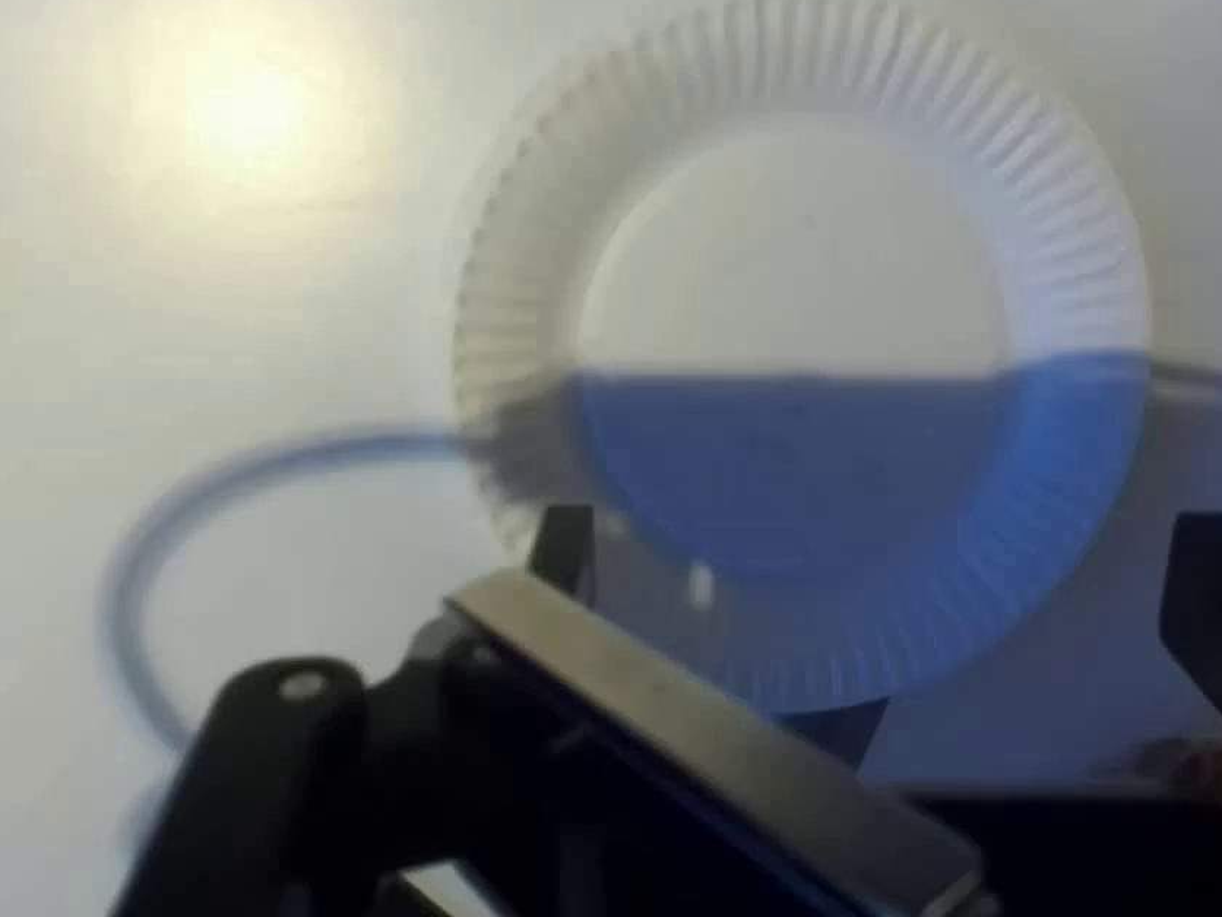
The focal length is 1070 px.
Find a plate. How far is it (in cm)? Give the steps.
Location: (795, 261)
Opposite edges: (508, 144), (1101, 516)
Size in pixels = sqrt((1101 - 508)^2 + (516 - 144)^2) = 700 px
Real size: about 22.5 cm
Distance = focal length * real size / size in pixels = 1070 * 22.5 / 700 = 34.4 cm
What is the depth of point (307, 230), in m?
0.307
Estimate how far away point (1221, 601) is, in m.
0.148
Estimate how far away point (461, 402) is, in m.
0.321
